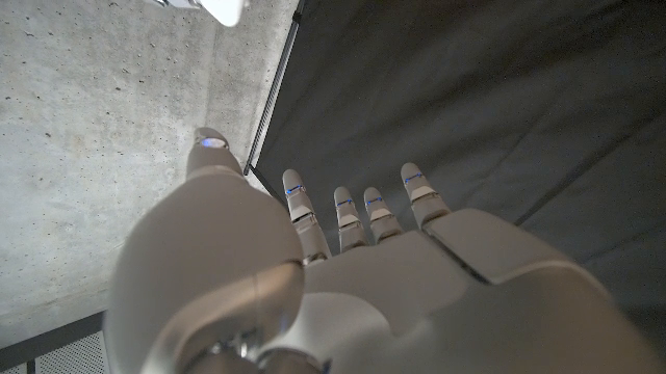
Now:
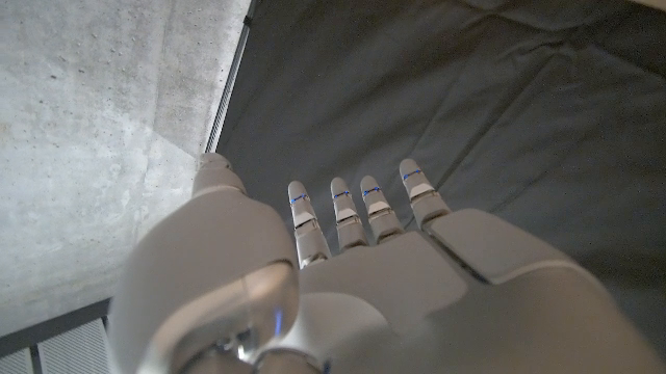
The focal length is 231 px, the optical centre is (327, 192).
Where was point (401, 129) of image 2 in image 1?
[484, 140]
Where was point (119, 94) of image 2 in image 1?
[173, 101]
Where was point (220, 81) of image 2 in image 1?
[266, 81]
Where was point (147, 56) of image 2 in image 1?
[199, 61]
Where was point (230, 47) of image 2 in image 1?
[277, 45]
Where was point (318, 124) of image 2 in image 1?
[377, 129]
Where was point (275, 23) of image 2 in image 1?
[328, 17]
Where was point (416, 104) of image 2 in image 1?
[509, 111]
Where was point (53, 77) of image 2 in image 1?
[118, 89]
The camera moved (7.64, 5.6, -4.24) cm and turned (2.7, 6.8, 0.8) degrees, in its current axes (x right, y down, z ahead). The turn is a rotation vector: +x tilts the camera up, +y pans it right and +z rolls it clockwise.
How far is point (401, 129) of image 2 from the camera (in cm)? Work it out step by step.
Match in image 1: (484, 140)
Lens distortion: small
With the camera's turn undone = (484, 140) rotated by (-2.7, -6.8, -0.8) degrees = (445, 153)
Shift in x = 445 - 401 = 44 px
Pixels from centre = 445 - 327 = 118 px
Depth = (focal length × move right - pixels from centre × move ahead) / shift = (231 × 7.64 - 118 × (-4.24)) / 44 = (1764.84 - (-500.32)) / 44 = 2265.16 / 44 = 51.5 cm
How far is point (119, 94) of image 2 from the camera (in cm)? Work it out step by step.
Match in image 1: (173, 101)
Lens distortion: small, but non-square pixels can throw off triangulation
Depth ≈ 69.2 cm
